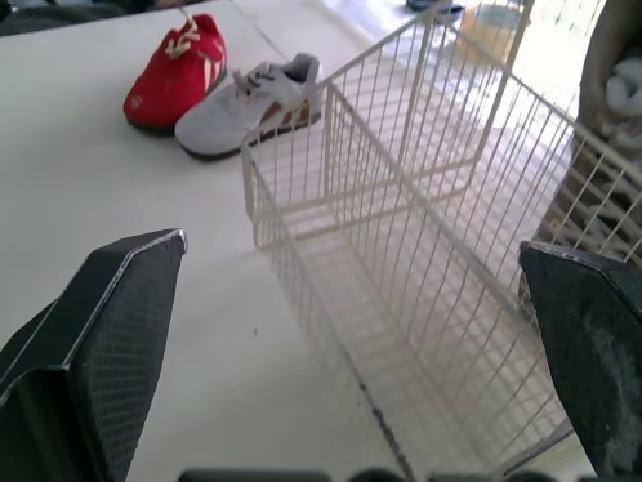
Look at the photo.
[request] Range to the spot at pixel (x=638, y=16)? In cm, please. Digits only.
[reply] 20.4
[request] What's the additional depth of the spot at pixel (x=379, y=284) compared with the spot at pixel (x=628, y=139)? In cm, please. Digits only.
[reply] 18.6
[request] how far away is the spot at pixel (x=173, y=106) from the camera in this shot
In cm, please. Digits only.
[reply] 49.3
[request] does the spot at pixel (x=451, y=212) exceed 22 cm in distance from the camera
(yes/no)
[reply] yes
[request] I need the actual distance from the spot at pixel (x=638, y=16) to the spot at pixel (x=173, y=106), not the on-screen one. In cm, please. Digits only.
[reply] 40.2
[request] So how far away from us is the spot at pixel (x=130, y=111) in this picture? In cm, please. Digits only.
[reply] 49.1
